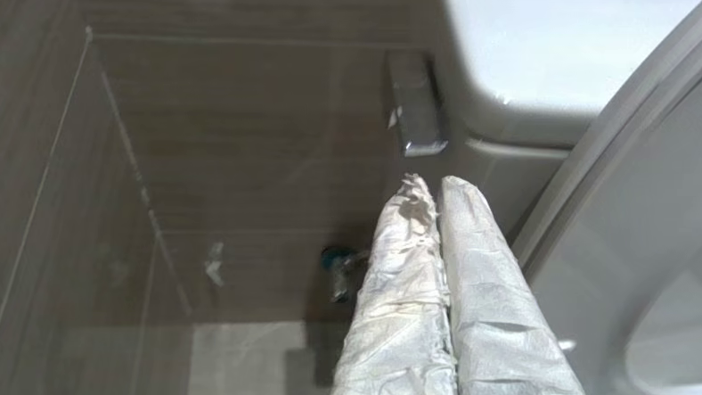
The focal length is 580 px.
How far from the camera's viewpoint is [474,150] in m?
0.309

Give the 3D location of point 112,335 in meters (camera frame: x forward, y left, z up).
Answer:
(0.592, 0.242, -0.141)

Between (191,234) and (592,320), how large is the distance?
60.1cm

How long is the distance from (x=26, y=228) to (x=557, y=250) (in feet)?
1.148

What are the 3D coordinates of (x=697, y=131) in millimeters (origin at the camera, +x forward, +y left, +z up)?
(251, -156, 30)

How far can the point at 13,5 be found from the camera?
401 millimetres

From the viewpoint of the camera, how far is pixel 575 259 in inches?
11.93

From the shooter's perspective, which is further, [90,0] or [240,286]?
[240,286]

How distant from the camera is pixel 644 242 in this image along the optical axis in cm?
29.6

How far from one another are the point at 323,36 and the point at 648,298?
1.267 ft

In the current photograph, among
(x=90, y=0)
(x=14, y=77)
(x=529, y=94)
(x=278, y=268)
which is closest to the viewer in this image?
(x=529, y=94)

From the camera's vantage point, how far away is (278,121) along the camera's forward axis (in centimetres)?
65.7

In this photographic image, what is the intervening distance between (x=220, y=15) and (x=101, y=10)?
104mm

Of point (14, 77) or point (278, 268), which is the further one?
point (278, 268)

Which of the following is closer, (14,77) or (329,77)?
(14,77)

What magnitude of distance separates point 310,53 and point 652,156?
392mm

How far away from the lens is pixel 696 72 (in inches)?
9.07

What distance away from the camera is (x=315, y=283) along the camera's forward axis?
36.34 inches

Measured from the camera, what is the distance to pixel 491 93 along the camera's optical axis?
11.39 inches

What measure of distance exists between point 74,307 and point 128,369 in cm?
18.3

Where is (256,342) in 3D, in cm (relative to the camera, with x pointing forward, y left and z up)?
(100.6, 16.4, -25.5)

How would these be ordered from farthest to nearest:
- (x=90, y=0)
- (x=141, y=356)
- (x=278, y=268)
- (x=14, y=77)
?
(x=278, y=268) > (x=141, y=356) > (x=90, y=0) > (x=14, y=77)

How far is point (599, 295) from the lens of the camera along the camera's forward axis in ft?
1.066
